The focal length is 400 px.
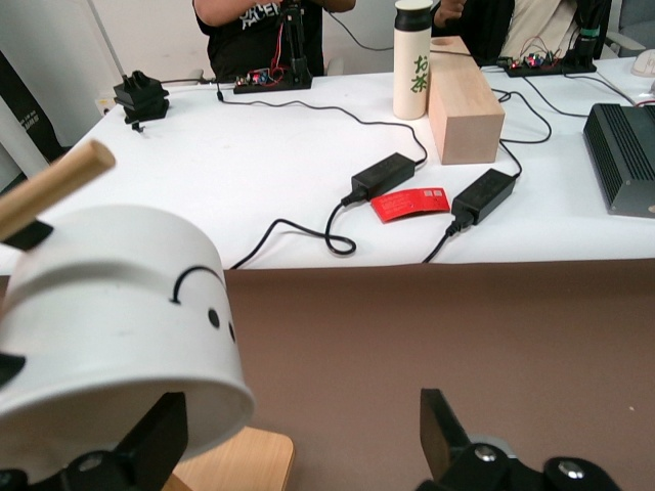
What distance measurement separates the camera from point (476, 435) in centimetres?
36.2

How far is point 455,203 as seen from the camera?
0.585 meters

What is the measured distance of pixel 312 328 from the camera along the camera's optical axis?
46.5 cm

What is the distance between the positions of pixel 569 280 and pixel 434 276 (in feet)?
0.534

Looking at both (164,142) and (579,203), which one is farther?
(164,142)

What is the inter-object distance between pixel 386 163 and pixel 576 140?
37.0 centimetres

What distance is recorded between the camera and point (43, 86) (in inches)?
75.20

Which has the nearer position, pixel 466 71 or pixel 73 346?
pixel 73 346

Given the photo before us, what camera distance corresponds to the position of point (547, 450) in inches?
13.82

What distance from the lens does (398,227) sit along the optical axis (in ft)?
1.937

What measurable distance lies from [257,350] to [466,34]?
4.061ft

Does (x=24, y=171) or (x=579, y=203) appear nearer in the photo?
(x=579, y=203)

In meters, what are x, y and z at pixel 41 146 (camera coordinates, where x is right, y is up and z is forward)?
(-1.437, 0.513, 1.952)

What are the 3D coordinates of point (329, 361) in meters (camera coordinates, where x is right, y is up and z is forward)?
(-0.002, -0.122, 0.433)

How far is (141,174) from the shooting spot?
750mm

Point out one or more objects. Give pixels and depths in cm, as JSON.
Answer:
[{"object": "peg", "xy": [56, 189], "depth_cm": 11.9}, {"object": "cup", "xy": [113, 318], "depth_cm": 12.9}]

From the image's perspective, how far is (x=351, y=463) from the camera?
0.355 m

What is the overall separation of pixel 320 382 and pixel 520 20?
47.73 inches
